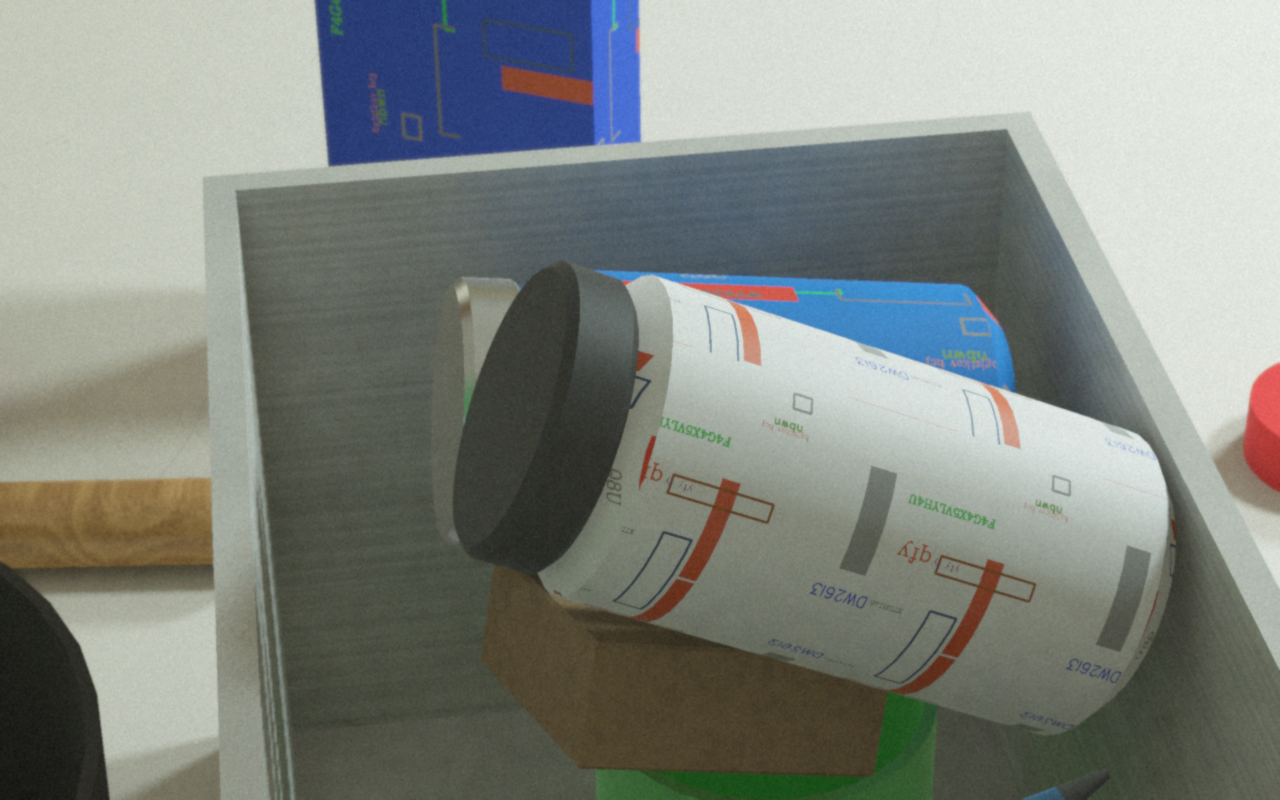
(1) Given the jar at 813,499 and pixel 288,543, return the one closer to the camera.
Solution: The jar at 813,499.
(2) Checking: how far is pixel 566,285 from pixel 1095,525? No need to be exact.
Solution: Approximately 11 cm.
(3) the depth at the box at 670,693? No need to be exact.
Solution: Approximately 59 cm.
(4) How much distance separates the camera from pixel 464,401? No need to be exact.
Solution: Approximately 61 cm.
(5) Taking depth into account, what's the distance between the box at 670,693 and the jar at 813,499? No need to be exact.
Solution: Approximately 7 cm.
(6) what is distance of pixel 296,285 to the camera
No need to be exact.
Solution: Approximately 69 cm.
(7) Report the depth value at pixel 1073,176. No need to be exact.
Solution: Approximately 101 cm.
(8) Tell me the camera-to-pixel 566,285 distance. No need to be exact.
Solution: Approximately 55 cm.
